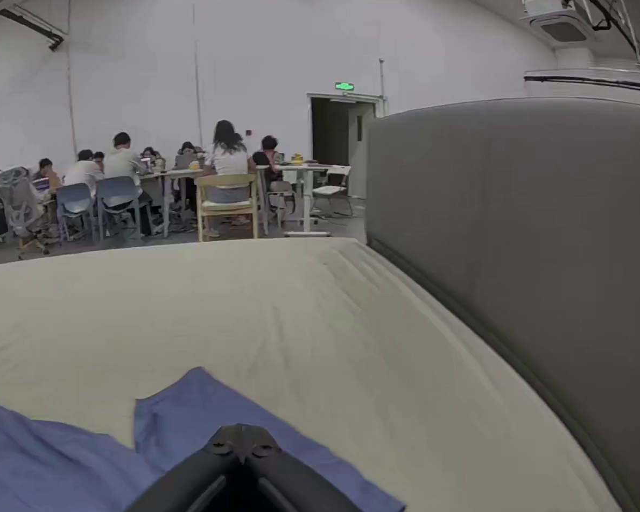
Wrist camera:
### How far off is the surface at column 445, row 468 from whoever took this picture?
0.32 meters.

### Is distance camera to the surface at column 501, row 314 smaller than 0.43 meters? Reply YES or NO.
NO.

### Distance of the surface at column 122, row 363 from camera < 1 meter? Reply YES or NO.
YES.

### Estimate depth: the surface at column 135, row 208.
2.69 meters.

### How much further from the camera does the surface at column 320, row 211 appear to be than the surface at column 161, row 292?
4.21 meters.

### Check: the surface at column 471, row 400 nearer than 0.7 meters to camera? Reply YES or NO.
YES.

